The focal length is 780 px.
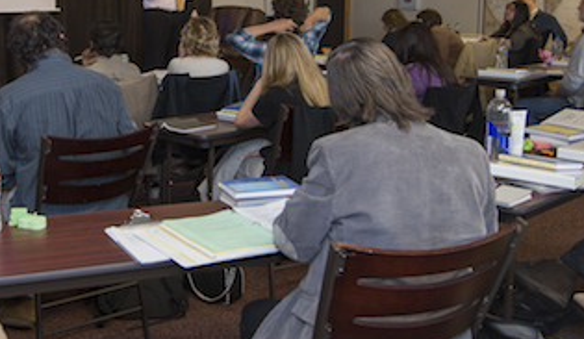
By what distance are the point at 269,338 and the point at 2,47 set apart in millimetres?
6971

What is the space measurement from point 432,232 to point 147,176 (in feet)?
7.16

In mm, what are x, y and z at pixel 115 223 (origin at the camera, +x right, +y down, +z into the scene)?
(-479, 147, 2086)

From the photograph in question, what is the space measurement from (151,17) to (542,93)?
3.80m

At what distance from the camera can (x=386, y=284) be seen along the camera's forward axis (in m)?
1.63

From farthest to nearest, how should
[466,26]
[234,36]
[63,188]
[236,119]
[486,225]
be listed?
[466,26] → [234,36] → [236,119] → [63,188] → [486,225]

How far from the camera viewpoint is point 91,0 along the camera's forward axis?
343 inches

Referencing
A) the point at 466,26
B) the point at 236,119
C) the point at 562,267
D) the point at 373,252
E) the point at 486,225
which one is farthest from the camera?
the point at 466,26

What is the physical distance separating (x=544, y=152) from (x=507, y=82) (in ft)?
11.0

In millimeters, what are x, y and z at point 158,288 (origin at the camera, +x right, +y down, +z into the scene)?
(-554, 492, 3210)

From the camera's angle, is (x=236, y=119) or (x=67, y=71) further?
(x=236, y=119)

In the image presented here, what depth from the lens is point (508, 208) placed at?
246 cm

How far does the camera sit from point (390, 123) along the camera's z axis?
1.80m

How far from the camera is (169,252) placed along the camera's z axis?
1844 millimetres

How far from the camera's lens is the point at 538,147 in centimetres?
308

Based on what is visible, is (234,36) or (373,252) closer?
(373,252)

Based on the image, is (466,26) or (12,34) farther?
(466,26)

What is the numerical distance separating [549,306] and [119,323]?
1.60 m

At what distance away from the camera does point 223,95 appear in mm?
4355

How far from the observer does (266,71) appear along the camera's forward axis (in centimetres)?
360

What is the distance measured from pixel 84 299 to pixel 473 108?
2.75 metres

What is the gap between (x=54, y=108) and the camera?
2825mm

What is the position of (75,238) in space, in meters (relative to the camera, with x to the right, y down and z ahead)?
(-0.55, 0.18, 1.95)
